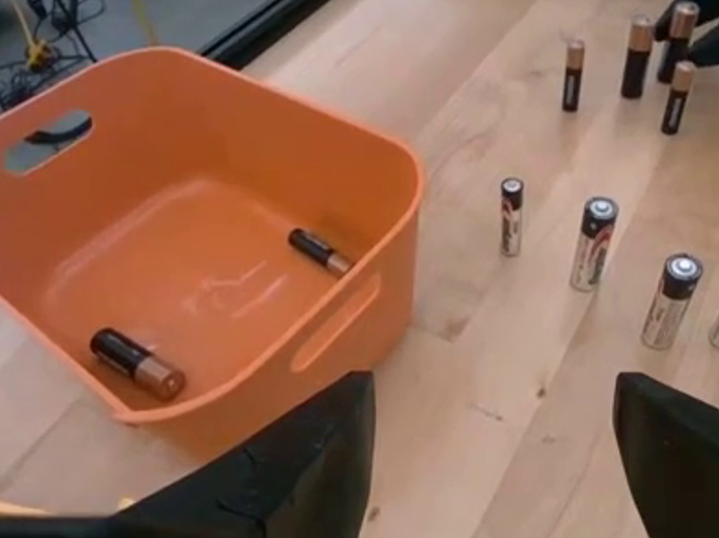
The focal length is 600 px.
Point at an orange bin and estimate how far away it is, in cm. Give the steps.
Pixel: (168, 260)
Opposite edges: (65, 358), (295, 98)
Size in pixels = √((295 − 65)² + (358 − 98)²) = 347 px
Physical size ≈ 16.4 cm
Distance = focal length × physical size / size in pixels = 600 × 16.4 / 347 = 28.4 cm
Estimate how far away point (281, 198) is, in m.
0.317
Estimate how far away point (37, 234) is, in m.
0.296
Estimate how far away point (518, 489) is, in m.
0.229
